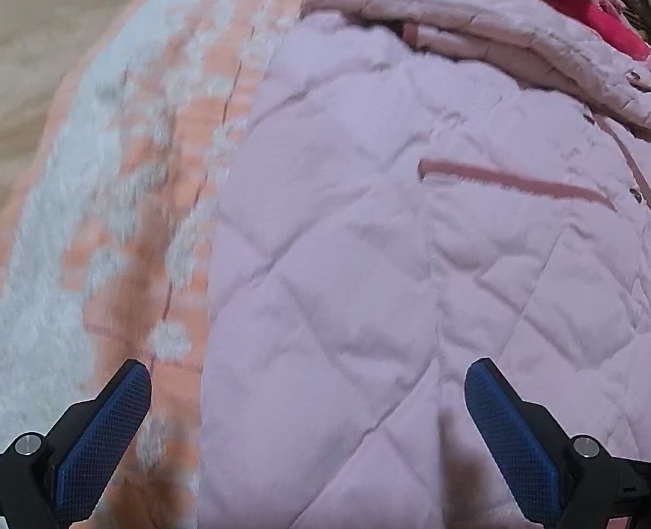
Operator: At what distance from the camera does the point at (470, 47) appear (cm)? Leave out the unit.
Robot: 26.5
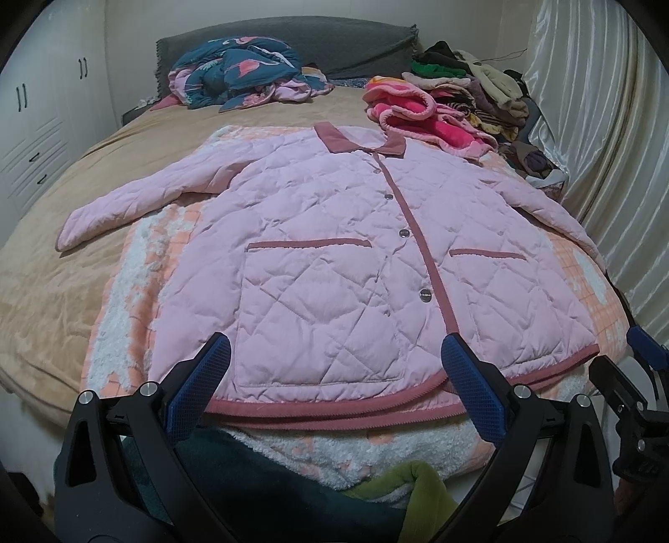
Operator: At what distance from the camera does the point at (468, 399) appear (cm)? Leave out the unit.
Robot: 7.8
